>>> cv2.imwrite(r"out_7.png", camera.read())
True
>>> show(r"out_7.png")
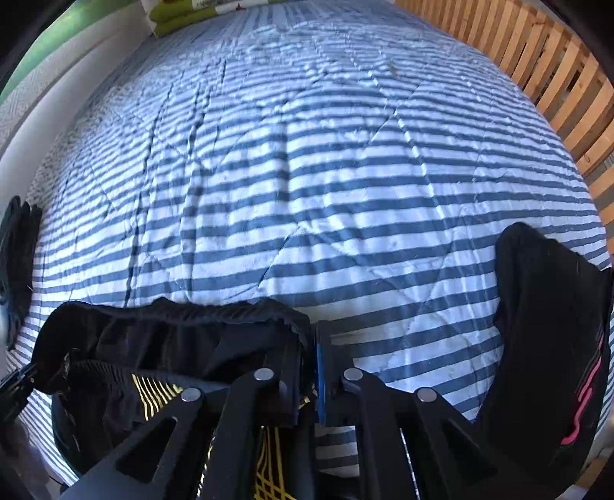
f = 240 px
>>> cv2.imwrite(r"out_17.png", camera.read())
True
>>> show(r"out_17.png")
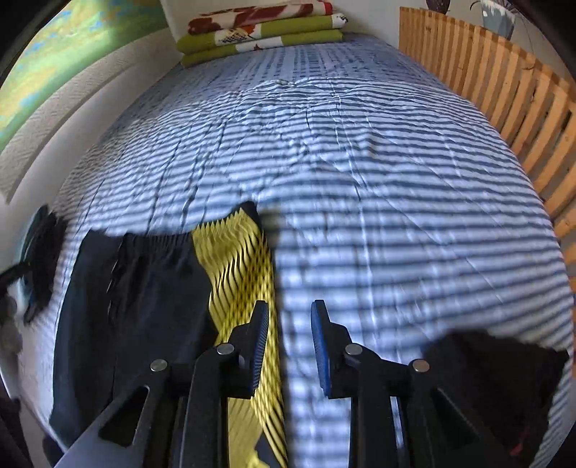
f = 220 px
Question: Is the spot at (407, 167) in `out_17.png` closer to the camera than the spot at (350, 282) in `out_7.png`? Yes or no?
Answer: no

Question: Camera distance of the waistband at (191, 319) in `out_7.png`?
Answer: ~6.2 inches

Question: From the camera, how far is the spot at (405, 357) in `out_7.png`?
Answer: ~5.8 inches

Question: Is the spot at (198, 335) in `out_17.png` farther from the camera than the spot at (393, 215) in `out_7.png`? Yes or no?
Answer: yes

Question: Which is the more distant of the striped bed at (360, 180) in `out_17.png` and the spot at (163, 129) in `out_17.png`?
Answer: the spot at (163, 129) in `out_17.png`

